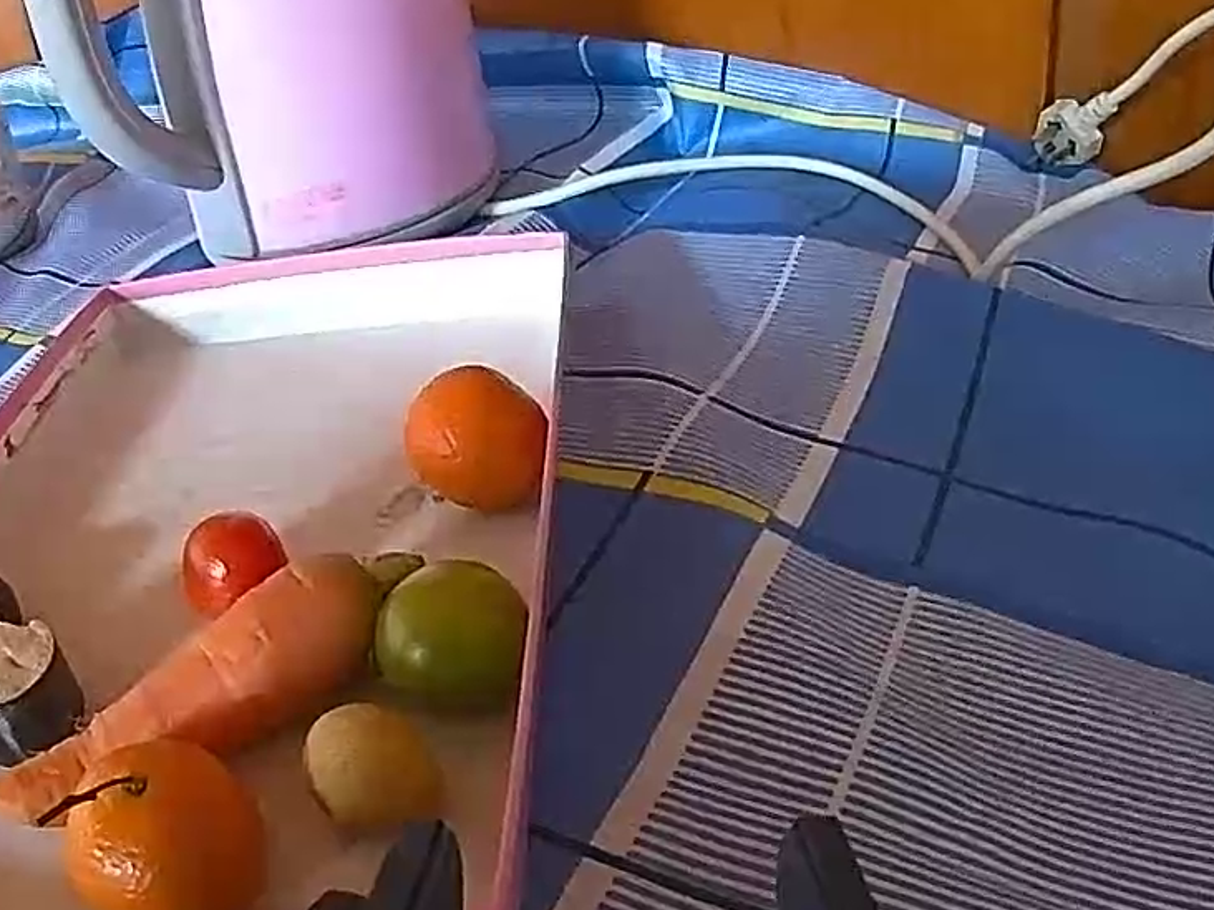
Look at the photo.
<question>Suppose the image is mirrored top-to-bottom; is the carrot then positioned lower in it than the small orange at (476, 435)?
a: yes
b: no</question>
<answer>b</answer>
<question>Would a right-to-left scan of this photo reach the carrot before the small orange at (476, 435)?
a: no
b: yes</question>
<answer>a</answer>
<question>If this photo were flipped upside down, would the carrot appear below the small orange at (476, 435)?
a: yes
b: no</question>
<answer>b</answer>
